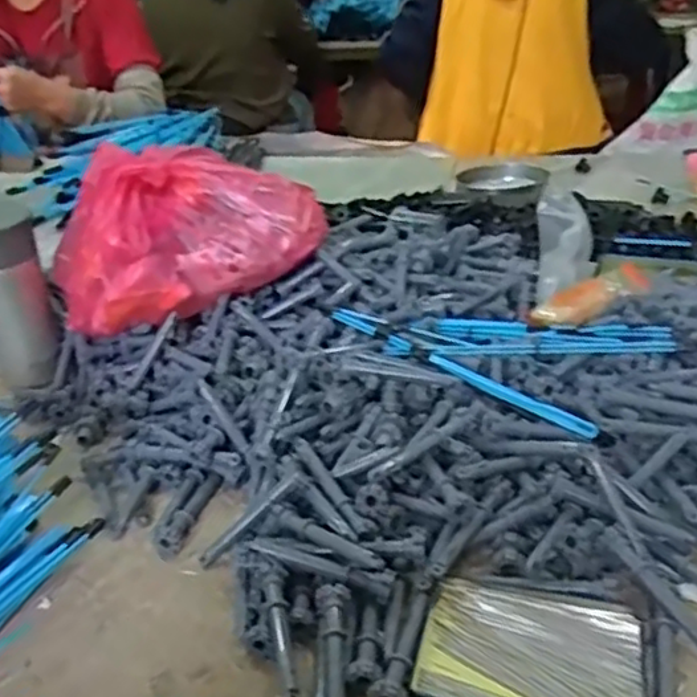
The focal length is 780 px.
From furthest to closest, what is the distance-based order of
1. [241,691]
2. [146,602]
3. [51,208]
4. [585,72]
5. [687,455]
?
[585,72]
[51,208]
[687,455]
[146,602]
[241,691]

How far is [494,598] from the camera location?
494mm

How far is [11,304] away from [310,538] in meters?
0.41

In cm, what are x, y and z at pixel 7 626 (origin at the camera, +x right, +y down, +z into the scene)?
(-22.4, 18.2, 49.6)

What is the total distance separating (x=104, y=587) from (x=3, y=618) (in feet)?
0.22

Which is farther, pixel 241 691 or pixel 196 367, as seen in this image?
pixel 196 367

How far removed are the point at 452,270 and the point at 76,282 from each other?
14.82 inches

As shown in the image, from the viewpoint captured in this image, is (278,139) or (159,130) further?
(278,139)

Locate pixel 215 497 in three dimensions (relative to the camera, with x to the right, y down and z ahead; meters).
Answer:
(-0.106, 0.118, 0.608)

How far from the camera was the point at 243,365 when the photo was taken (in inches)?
26.72

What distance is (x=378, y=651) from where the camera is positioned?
18.01 inches

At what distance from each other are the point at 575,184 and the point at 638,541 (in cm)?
83.0

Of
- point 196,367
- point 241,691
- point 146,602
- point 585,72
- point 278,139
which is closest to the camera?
point 241,691

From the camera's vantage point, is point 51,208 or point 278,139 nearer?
point 51,208

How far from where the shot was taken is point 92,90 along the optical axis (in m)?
1.54

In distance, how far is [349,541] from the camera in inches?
19.72

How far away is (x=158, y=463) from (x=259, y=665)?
211 millimetres

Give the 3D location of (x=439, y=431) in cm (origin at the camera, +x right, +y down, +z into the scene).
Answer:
(6.8, 6.2, 58.3)

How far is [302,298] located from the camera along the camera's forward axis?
75.6 cm

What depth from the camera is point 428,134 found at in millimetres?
2048

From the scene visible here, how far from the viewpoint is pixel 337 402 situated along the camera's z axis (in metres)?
0.62

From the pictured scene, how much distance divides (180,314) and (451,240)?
0.28 m

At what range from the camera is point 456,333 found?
2.267ft
